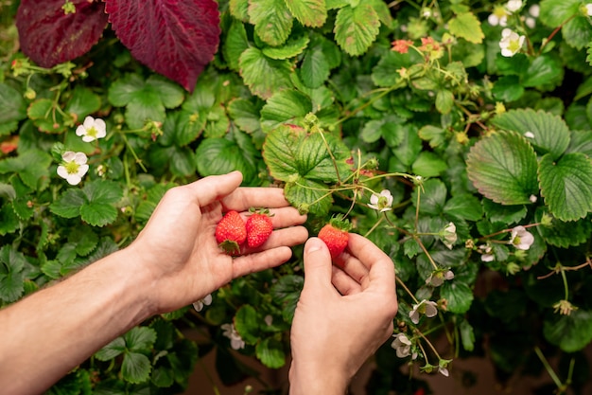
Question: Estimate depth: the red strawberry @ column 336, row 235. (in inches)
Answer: 24.8 in

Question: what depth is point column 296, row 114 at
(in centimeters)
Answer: 69.7 cm

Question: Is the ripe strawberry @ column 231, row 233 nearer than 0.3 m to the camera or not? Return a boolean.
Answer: False

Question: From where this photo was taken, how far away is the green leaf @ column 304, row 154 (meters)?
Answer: 0.645 m

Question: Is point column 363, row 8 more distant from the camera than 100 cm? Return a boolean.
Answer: False

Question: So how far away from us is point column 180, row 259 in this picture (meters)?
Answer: 0.619 m

